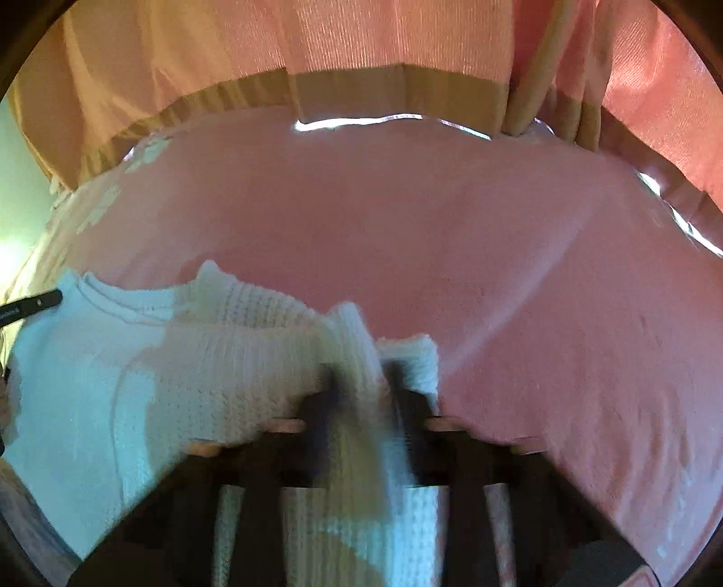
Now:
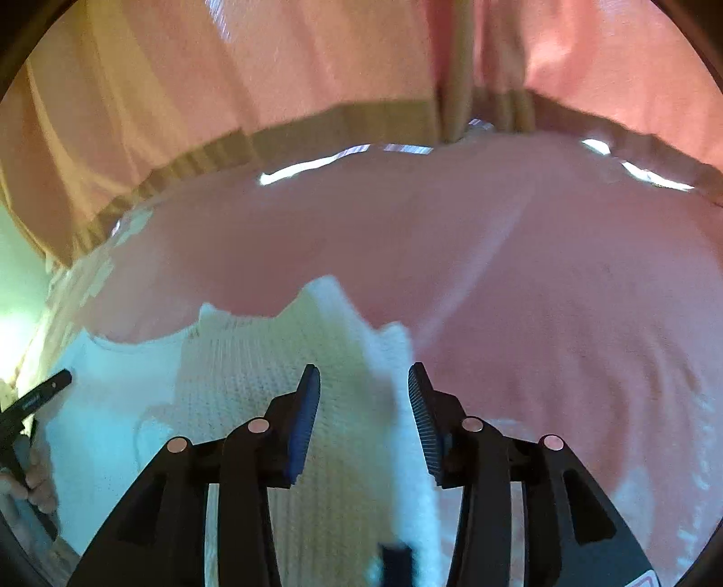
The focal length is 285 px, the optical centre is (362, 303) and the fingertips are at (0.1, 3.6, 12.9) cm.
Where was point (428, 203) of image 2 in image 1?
[481, 195]
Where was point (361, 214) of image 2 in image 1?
[407, 188]
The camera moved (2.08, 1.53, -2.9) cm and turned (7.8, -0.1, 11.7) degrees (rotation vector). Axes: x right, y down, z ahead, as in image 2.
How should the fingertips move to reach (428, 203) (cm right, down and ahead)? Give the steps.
Same point in image 1: (481, 195)
Lens distortion: too large to triangulate
Depth by eye ≈ 25.9 cm
Right of the camera ≈ 6.4 cm
Down from the camera ≈ -9.6 cm
From the fingertips = (right, down, depth) - fingertips = (6.4, -9.6, 25.9) - (0.1, 3.6, 12.9) = (6.3, -13.2, 13.0) cm
Between the fingers? no
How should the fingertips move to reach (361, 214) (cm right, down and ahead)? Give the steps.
Same point in image 1: (407, 188)
Lens distortion: small
Corrected for the turn = (407, 188) rotated by (-7.8, 0.1, -11.7) degrees = (386, 224)
Shift in x = 386 - 361 = 25 px
Pixels from centre = 386 - 362 = 24 px
Depth = (focal length × move right - pixels from centre × move ahead) / shift = (285 × 2.08 - 24 × (-2.9)) / 25 = (592.8 - (-69.6)) / 25 = 662.4 / 25 = 26.5 cm
Right of the camera ≈ -0.1 cm
Down from the camera ≈ -8.5 cm
From the fingertips = (right, down, depth) - fingertips = (-0.1, -8.5, 26.5) - (0.1, 3.6, 12.9) = (-0.2, -12.1, 13.6) cm
Between the fingers? no
